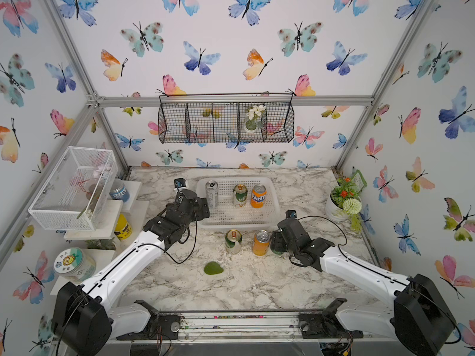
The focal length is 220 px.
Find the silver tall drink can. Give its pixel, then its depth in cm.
(212, 186), 95.9 cm
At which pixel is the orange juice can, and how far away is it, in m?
(261, 240), 0.844 m
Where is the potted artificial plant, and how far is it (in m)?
(344, 200), 0.910 m
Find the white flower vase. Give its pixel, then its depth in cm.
(255, 111), 90.0 cm
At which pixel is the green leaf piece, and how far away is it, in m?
(211, 268), 0.870 m
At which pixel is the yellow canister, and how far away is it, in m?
(123, 229), 0.889 m
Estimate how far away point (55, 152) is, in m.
0.73
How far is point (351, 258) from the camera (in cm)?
54.1
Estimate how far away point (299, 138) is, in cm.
111.4
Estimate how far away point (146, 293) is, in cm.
82.9
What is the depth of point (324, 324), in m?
0.68
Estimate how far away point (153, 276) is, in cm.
86.8
